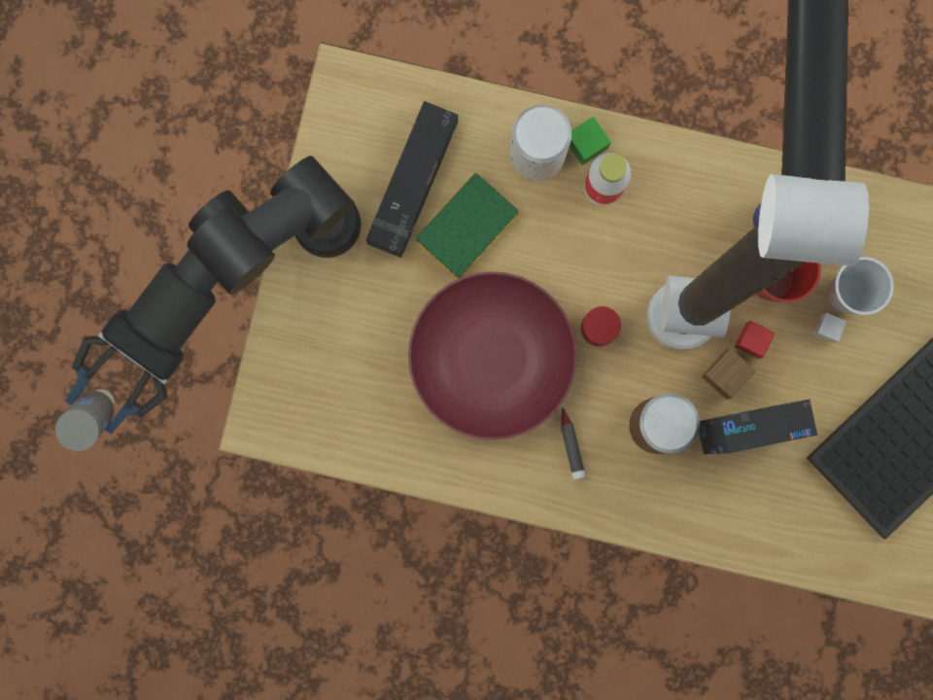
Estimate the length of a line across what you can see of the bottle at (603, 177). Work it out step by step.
Real size ≈ 4.5 cm
Endpoints: (588, 170), (624, 188)
Size in pixels = √((624 - 588)² + (188 - 170)²) = 40 px
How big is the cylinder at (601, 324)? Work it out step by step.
Real size ≈ 4.6 cm
Endpoints: (586, 340), (614, 312)
Size in pixels = √((614 - 586)² + (340 - 312)²) = 40 px
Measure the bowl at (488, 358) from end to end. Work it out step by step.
Real size ≈ 19.4 cm
Endpoints: (433, 415), (551, 296)
Size in pixels = √((551 - 433)² + (415 - 296)²) = 168 px
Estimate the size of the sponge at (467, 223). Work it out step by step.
Real size ≈ 10.7 cm
Endpoints: (436, 259), (498, 191)
Size in pixels = √((498 - 436)² + (259 - 191)²) = 92 px
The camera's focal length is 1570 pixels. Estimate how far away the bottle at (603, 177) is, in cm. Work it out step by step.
Depth = focal length · real size / size in pixels = 1570 · 4.5 / 40 = 176.6 cm
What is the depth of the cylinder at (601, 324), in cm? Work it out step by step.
Depth = focal length · real size / size in pixels = 1570 · 4.6 / 40 = 180.5 cm
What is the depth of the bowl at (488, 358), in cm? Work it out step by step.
Depth = focal length · real size / size in pixels = 1570 · 19.4 / 168 = 181.3 cm
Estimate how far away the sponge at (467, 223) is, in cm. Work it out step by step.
Depth = focal length · real size / size in pixels = 1570 · 10.7 / 92 = 182.6 cm
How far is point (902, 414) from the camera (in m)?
1.835
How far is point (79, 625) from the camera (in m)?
2.745
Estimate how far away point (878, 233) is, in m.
1.867
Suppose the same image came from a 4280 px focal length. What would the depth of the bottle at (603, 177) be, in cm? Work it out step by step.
Depth = focal length · real size / size in pixels = 4280 · 4.5 / 40 = 481.5 cm
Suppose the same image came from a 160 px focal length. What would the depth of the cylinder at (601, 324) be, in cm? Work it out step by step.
Depth = focal length · real size / size in pixels = 160 · 4.6 / 40 = 18.4 cm
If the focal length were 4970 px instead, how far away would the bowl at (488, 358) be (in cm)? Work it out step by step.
Depth = focal length · real size / size in pixels = 4970 · 19.4 / 168 = 573.9 cm
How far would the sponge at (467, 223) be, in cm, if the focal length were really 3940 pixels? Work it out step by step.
Depth = focal length · real size / size in pixels = 3940 · 10.7 / 92 = 458.2 cm
